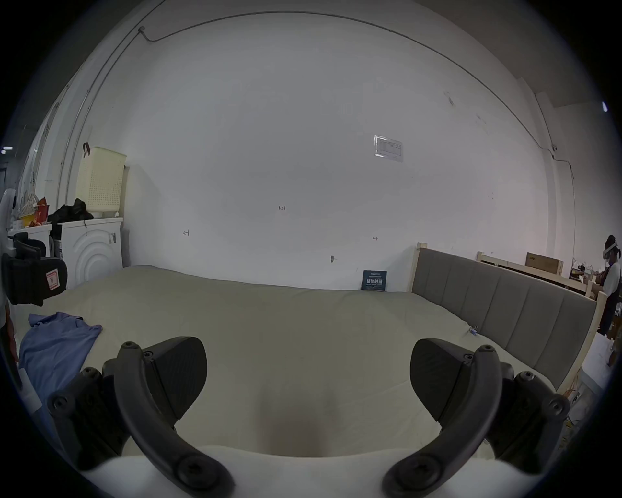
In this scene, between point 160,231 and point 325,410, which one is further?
point 160,231

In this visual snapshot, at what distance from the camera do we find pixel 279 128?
3.294 feet

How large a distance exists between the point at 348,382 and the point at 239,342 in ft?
1.12

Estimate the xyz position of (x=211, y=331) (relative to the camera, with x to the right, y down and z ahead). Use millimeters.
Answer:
(-332, 273, 517)

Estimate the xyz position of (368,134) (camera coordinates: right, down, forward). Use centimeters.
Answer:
(39.0, -77.7, 105.5)

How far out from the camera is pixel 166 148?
936 mm

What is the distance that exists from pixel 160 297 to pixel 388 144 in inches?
63.59

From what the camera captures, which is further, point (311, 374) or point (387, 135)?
point (387, 135)

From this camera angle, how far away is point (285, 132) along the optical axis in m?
1.01

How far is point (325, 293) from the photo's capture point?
3.382 feet

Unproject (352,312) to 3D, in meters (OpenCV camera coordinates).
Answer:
(0.188, 0.289, 0.801)

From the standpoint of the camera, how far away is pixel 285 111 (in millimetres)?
987

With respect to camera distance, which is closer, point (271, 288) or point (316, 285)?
point (271, 288)

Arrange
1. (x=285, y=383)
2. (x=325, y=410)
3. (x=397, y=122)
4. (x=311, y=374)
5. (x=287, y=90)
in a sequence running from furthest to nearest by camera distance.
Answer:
1. (x=397, y=122)
2. (x=287, y=90)
3. (x=311, y=374)
4. (x=285, y=383)
5. (x=325, y=410)

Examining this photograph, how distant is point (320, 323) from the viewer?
26.90 inches

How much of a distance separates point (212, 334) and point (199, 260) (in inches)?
28.75

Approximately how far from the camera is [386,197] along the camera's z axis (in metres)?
1.12

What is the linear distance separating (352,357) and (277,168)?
104.6cm

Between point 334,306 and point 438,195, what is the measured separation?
44.82 inches

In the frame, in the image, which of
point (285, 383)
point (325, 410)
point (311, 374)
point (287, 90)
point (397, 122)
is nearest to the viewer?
point (325, 410)

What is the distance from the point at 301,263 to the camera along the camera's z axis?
3.710 ft

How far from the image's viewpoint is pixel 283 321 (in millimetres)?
669

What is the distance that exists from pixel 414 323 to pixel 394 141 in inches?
45.77
